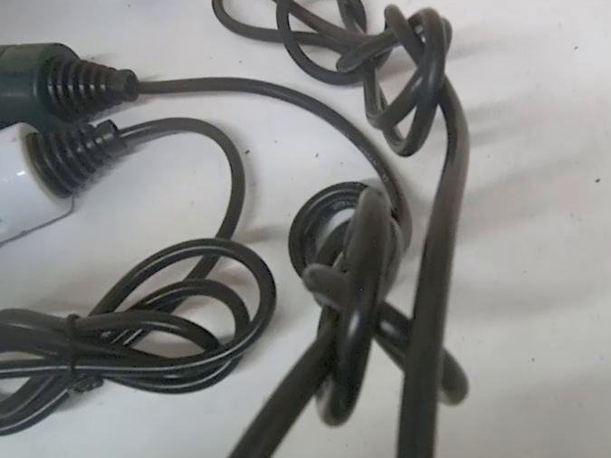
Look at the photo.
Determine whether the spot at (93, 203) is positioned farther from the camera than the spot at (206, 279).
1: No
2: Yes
2
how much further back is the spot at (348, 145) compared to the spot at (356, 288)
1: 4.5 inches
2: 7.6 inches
1
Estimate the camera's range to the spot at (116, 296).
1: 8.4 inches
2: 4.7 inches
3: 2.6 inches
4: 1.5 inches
1
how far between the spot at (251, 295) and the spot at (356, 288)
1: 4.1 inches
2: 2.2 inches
1
